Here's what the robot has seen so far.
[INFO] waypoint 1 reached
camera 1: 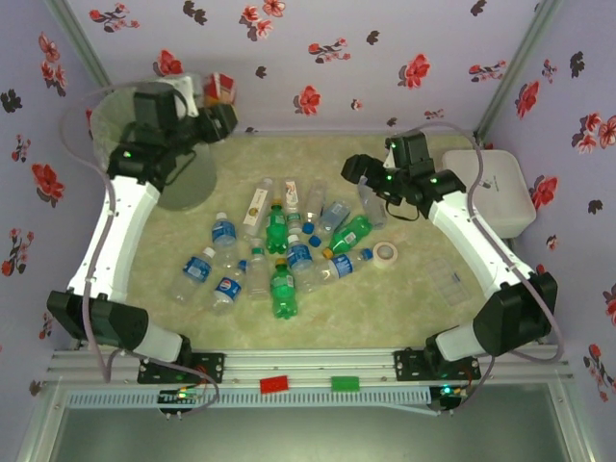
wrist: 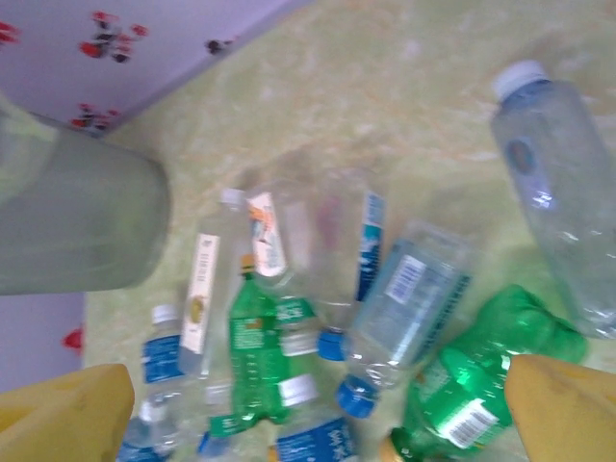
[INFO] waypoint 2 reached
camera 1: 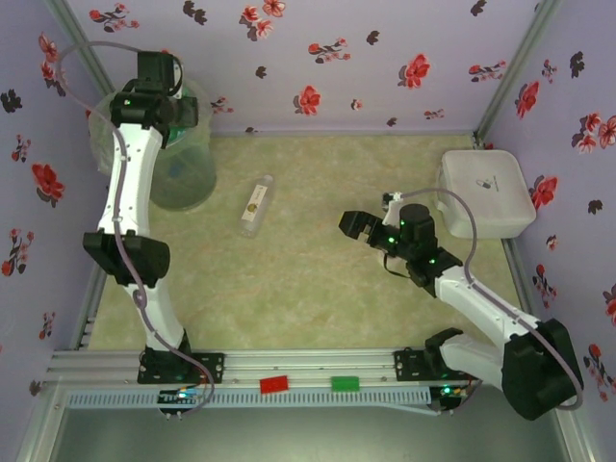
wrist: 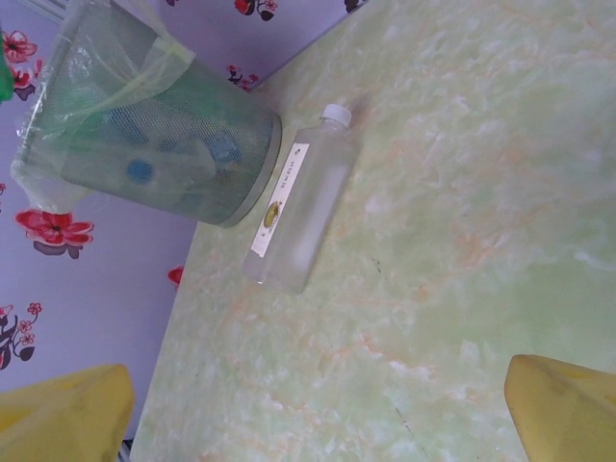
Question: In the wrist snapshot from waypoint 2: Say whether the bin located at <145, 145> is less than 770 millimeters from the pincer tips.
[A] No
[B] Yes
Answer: [B] Yes

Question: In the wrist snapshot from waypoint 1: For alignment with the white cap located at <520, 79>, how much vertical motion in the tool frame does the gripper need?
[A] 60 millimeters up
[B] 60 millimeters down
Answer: [A] 60 millimeters up

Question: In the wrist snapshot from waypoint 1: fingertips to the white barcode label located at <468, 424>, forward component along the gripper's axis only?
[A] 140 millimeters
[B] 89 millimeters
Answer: [B] 89 millimeters

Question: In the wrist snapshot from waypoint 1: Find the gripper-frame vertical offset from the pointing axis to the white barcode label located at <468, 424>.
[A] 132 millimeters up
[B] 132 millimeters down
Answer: [B] 132 millimeters down

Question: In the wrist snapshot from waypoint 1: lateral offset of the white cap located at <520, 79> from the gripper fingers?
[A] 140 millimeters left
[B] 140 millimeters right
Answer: [B] 140 millimeters right

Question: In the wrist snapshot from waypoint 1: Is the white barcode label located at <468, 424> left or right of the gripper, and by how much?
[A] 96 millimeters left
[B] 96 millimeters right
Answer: [B] 96 millimeters right

